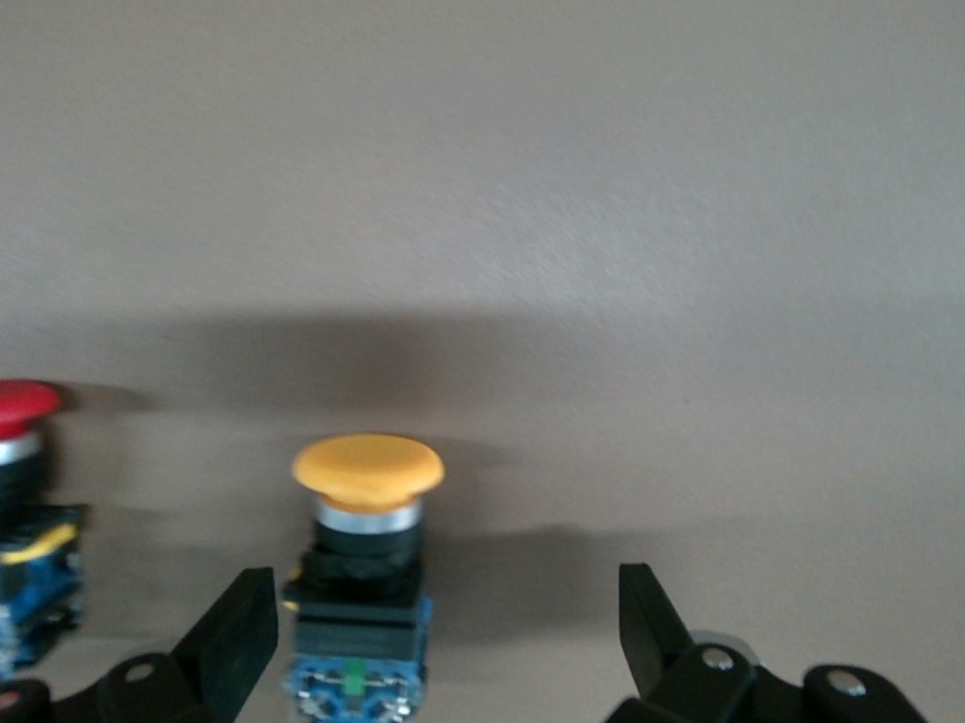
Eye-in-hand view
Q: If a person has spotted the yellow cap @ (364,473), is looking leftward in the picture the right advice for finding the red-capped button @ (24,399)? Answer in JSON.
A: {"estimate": "yes"}
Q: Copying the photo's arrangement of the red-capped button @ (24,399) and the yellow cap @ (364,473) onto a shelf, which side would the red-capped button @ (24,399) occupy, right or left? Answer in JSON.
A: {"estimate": "left"}
